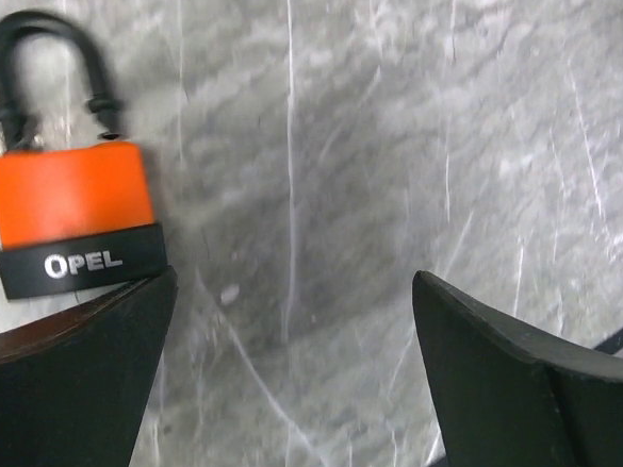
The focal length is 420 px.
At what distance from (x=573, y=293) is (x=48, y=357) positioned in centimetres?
25.5

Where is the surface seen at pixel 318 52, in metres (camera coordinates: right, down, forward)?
(0.003, -0.070, 0.160)

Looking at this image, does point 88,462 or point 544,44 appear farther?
point 544,44

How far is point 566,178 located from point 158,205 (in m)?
0.204

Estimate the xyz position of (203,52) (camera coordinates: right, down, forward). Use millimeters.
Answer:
(-38, -64, 145)

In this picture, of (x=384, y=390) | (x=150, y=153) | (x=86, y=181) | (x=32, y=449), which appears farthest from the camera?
(x=384, y=390)

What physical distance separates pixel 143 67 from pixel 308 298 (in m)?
0.107

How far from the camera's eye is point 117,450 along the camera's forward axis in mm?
108

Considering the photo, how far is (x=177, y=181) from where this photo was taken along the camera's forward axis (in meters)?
0.149

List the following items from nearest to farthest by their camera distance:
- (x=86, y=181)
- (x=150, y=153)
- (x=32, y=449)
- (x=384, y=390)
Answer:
1. (x=32, y=449)
2. (x=86, y=181)
3. (x=150, y=153)
4. (x=384, y=390)

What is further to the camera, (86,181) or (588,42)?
(588,42)

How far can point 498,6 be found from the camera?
187mm

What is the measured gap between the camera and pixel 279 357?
0.576 ft

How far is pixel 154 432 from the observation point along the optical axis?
0.529 ft

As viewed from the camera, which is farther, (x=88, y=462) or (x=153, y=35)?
(x=153, y=35)

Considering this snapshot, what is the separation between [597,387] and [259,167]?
0.422 ft

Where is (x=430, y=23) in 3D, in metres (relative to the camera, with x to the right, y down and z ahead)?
(0.051, -0.090, 0.176)

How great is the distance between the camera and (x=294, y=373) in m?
0.179

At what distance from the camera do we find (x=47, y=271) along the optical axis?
0.400ft

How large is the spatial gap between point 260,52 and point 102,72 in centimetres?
5.5

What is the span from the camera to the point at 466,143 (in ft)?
0.633

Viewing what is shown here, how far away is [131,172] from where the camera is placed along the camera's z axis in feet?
0.423

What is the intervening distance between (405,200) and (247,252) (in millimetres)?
74
